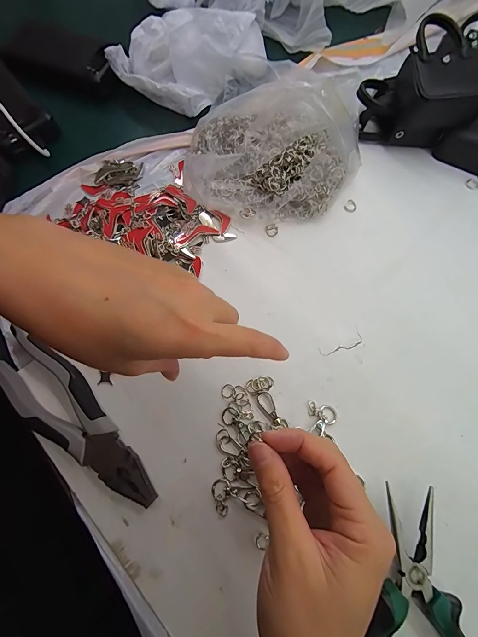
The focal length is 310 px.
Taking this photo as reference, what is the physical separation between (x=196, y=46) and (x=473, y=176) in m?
0.338

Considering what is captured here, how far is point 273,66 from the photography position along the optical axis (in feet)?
1.171

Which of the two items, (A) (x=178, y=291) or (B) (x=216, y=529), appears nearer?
(A) (x=178, y=291)

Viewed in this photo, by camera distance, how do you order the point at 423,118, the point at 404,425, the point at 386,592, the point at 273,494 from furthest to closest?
1. the point at 423,118
2. the point at 404,425
3. the point at 386,592
4. the point at 273,494

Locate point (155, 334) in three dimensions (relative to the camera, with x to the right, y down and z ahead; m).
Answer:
(-0.041, 0.008, 0.150)

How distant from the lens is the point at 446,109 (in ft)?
0.960

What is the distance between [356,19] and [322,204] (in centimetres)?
33.2

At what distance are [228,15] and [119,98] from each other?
16.1cm

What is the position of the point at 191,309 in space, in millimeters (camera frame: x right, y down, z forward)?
(-25, -5, 162)

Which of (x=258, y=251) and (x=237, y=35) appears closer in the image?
(x=258, y=251)

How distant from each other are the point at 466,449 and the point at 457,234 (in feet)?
0.687

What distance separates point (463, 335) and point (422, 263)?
7.9 cm

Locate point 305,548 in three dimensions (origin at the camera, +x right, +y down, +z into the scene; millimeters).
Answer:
(33, 113, 149)

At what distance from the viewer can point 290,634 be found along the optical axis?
0.139 meters

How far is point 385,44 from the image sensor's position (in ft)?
1.269

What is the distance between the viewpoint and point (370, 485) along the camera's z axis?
9.49 inches

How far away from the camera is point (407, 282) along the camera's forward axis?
0.298 m

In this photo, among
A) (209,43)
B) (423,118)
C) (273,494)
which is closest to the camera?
(273,494)

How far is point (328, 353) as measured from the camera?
0.279m

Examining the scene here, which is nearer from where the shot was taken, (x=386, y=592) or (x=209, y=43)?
(x=386, y=592)

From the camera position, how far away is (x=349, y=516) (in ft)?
0.509

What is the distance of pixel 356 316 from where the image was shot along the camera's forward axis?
0.287 metres

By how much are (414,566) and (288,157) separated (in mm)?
362
